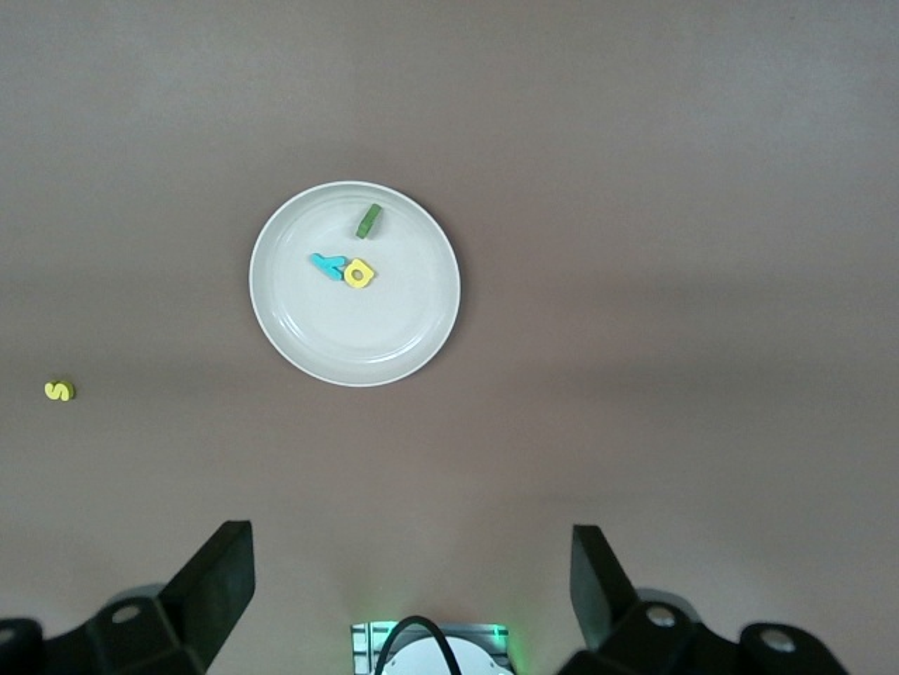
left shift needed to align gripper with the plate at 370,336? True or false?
True.
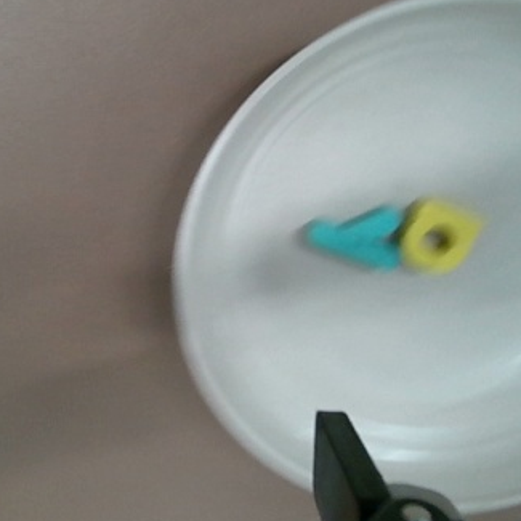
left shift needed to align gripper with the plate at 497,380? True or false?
False.
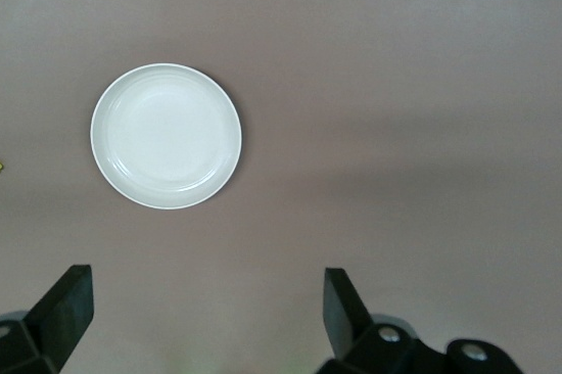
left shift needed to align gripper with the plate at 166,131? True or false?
True.
